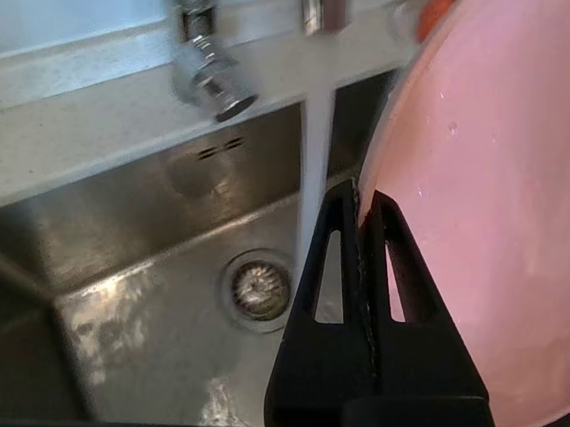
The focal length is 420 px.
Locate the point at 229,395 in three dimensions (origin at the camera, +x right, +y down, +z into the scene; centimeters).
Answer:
(-6.9, 23.0, 54.2)

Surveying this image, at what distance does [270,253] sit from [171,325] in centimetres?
16.8

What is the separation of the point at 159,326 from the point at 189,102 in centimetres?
29.8

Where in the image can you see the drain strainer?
(259,290)

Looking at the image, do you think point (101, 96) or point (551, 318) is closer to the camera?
point (551, 318)

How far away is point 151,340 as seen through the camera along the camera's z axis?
564 millimetres

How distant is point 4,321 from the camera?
1.359ft

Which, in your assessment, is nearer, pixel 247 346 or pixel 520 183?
pixel 520 183

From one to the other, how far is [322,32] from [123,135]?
0.304 metres

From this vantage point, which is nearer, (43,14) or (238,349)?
(43,14)

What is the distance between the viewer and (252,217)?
655mm

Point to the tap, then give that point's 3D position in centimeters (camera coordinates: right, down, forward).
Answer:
[209,86], at (-6.4, -10.8, 37.0)

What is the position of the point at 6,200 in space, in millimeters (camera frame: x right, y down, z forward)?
(-239, -11, 383)

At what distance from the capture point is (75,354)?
543 mm

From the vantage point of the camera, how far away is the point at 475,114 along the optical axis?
154mm

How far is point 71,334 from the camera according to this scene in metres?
0.553

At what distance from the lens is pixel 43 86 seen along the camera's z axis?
417 millimetres

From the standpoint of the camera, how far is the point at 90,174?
1.342ft

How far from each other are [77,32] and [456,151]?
0.378 meters
